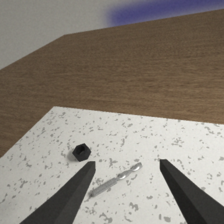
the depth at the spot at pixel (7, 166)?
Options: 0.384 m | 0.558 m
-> 0.384 m
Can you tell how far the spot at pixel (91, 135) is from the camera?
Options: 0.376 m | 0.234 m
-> 0.376 m
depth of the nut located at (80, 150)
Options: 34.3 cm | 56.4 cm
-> 34.3 cm
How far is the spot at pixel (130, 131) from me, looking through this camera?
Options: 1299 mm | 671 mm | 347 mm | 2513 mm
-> 347 mm
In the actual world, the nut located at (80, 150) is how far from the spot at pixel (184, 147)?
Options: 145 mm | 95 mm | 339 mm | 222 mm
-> 222 mm
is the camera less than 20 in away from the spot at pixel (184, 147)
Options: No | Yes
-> Yes
